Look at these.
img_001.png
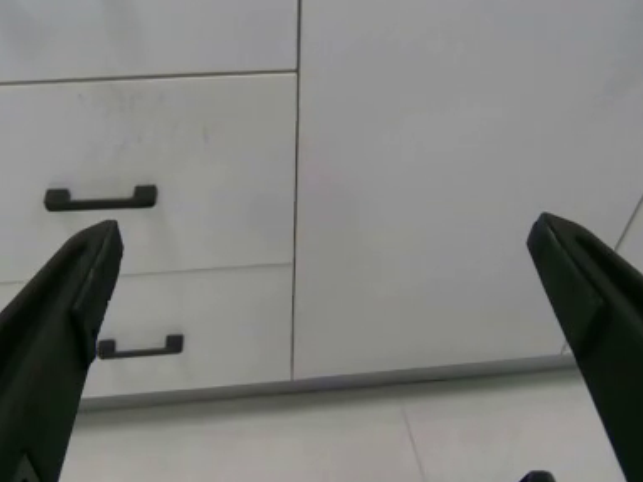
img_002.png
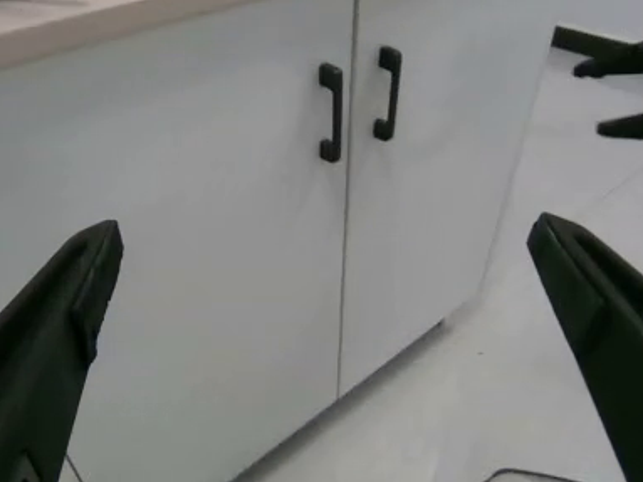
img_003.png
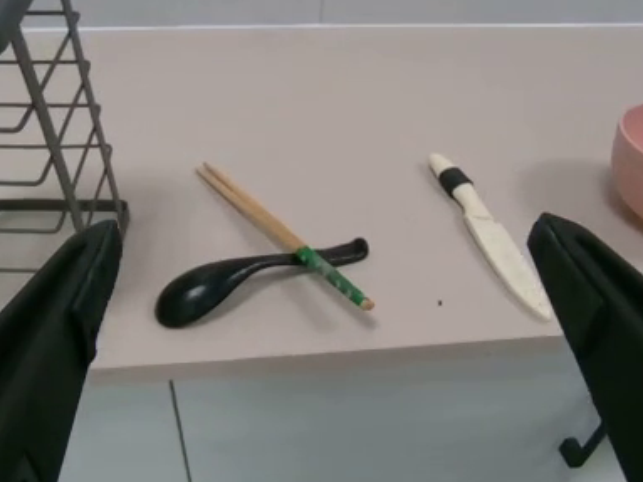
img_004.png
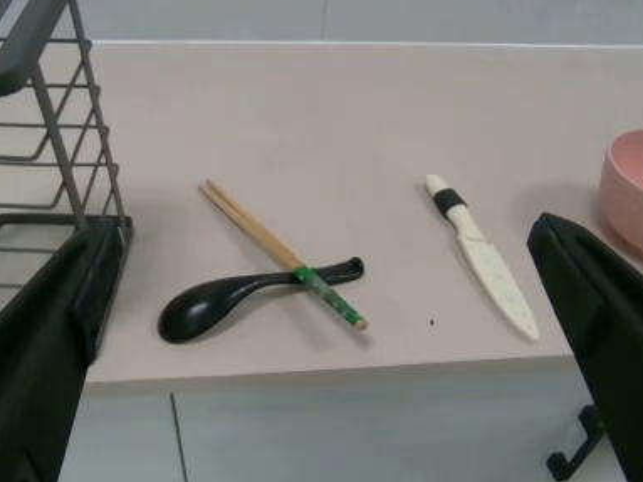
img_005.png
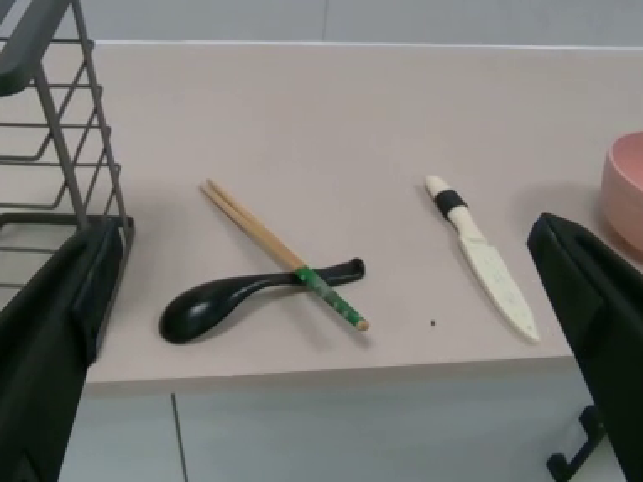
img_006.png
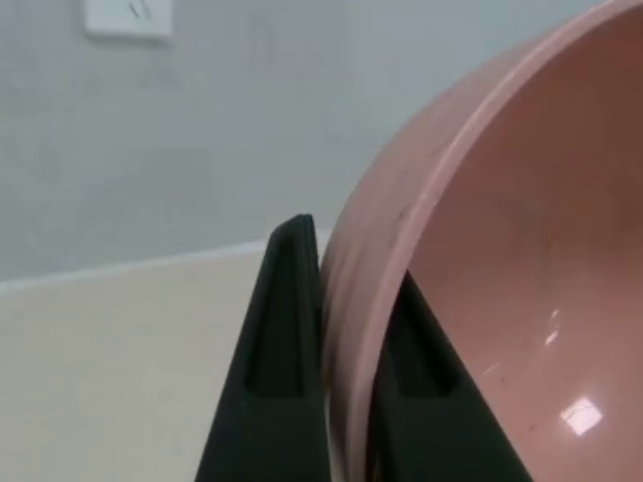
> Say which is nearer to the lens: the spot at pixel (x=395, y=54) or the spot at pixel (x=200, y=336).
Closer: the spot at pixel (x=200, y=336)
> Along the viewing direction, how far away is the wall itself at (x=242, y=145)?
Maybe 68.5 centimetres.
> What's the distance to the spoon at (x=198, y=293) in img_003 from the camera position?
35.6 centimetres from the camera.
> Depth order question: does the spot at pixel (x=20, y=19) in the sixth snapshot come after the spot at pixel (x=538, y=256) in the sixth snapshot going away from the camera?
Yep
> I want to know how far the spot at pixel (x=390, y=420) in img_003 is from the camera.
Roughly 43.7 centimetres.
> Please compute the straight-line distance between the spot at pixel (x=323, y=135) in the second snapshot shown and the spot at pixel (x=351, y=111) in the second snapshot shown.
Around 4.4 centimetres, point to point.
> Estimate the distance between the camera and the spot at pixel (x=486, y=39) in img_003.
The camera is 83.3 centimetres from the spot at pixel (x=486, y=39) in img_003.
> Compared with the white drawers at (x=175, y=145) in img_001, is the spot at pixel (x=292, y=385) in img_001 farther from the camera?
Yep
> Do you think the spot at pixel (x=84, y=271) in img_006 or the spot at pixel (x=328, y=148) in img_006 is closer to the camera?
The spot at pixel (x=84, y=271) in img_006, it seems.
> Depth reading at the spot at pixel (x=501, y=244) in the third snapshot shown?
43.9 centimetres or so.
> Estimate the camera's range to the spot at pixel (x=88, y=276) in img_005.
About 10.5 centimetres.
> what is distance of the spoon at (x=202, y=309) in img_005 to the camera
Estimated at 37.2 centimetres.
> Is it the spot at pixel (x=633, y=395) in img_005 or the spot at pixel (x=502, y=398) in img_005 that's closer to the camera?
The spot at pixel (x=633, y=395) in img_005, it seems.
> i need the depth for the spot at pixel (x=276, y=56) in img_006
I'd say 64.8 centimetres.
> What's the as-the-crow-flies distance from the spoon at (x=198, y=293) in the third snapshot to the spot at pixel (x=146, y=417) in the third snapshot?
Best guess: 10.9 centimetres.
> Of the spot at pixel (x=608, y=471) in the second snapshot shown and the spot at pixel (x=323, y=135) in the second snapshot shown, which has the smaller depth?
The spot at pixel (x=323, y=135) in the second snapshot shown, by the look of it.
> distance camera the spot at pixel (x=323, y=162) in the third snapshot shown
It's about 53.4 centimetres away.
